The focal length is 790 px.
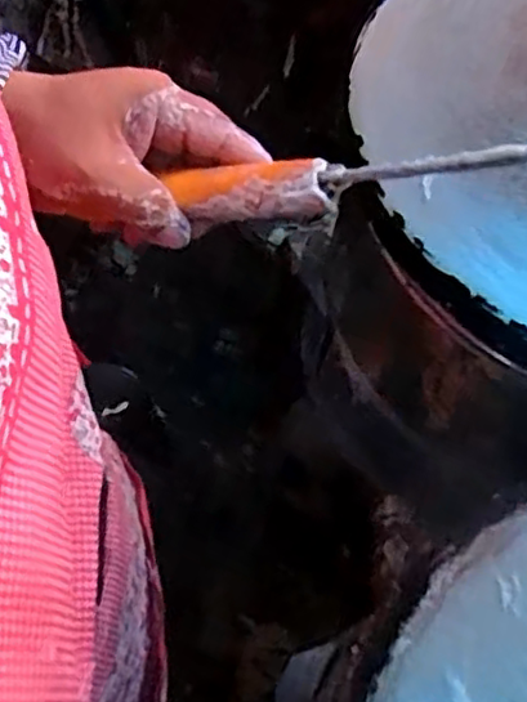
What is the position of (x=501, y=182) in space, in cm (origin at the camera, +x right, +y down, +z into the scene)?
(15.1, -11.1, 51.3)

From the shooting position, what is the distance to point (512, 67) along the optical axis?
541 mm

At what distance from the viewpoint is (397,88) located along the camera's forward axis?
550 mm

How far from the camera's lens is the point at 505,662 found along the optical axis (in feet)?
1.30

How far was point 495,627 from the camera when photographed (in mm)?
403

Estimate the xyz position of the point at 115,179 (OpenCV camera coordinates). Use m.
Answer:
(-0.062, -0.072, 0.317)

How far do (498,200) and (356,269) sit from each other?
0.26m

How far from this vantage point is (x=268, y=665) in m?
1.22

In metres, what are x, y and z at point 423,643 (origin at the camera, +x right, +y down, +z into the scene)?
(0.069, 0.127, 0.398)

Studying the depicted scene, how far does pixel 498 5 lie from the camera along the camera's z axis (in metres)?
0.56

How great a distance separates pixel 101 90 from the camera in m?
0.32

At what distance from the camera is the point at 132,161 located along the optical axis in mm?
321

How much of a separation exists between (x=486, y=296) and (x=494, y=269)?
20 millimetres

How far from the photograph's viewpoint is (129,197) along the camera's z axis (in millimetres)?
320
